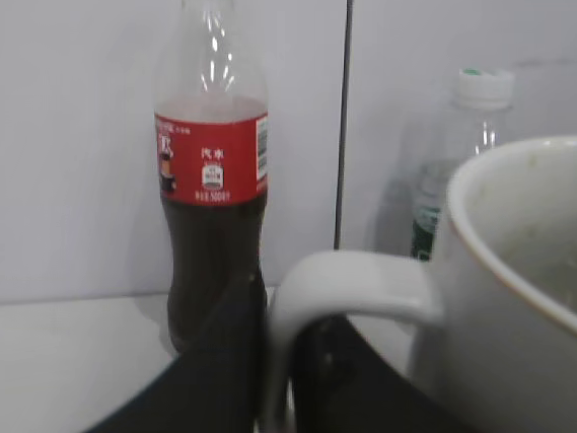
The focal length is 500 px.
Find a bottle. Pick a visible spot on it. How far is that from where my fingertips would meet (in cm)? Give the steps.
Where the fingertips would meet: pixel (276, 319), depth ~ 12.0 cm
Bottle: pixel (209, 87), depth ~ 25.2 cm
Forward = object depth - fingertip depth = 25.2 - 12.0 = 13.2 cm
Right of the fingertips ~ -3.1 cm
Down from the fingertips ~ -7.8 cm
Distance = sqrt(forward**2 + right**2 + down**2) = sqrt(13.2**2 + (-3.1)**2 + (-7.8)**2) = 15.6 cm
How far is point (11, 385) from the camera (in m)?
0.29
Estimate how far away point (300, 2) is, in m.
0.32
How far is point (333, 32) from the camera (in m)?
0.33
